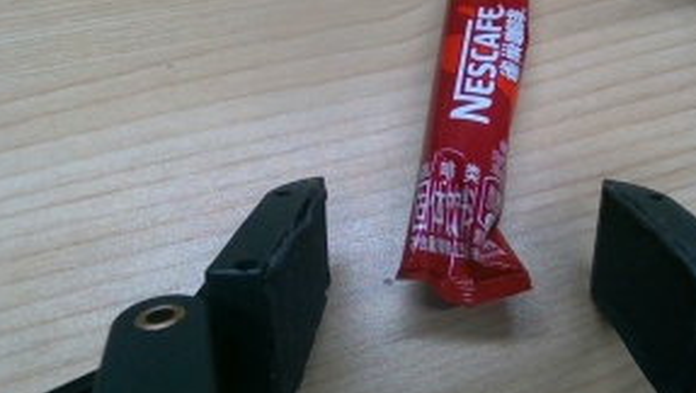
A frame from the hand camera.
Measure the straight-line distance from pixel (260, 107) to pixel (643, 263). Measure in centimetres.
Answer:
9.7 cm
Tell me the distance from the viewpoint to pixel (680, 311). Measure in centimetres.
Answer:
6.5 cm
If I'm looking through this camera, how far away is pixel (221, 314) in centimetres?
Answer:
7.0 cm
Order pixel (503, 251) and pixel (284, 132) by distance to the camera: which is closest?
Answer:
pixel (503, 251)
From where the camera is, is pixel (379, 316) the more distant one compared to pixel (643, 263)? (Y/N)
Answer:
Y
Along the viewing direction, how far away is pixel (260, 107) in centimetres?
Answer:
13.7 cm
